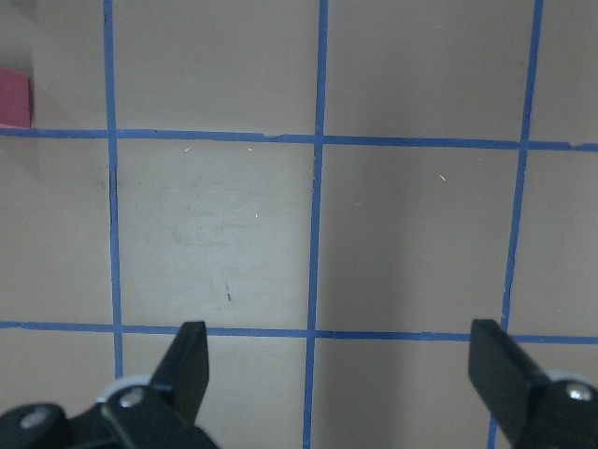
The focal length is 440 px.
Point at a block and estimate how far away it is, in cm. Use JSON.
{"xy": [15, 114], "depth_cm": 47.7}
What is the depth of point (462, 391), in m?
0.56
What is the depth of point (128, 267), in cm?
53.1
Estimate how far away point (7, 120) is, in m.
0.47
